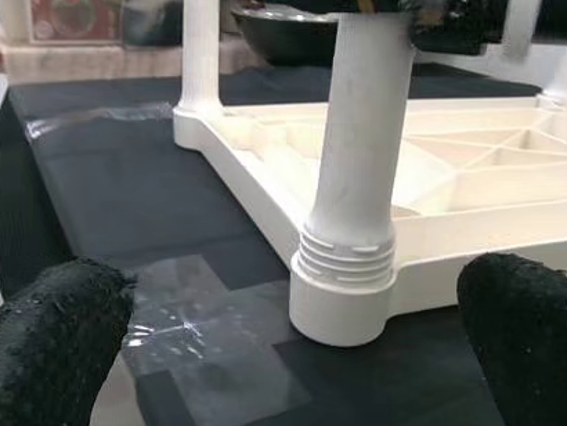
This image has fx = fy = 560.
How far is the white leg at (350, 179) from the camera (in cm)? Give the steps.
Real span ~ 16.2 cm
Opposite edges: (337, 345), (363, 15)
Apparent span = sqrt((363 - 337)**2 + (345 - 15)**2) = 331 px
Distance from the camera = focal length * real span / apparent span = 560 * 16.2 / 331 = 27.4 cm
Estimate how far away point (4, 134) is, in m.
0.840
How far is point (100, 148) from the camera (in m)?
0.575
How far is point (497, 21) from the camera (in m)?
0.217
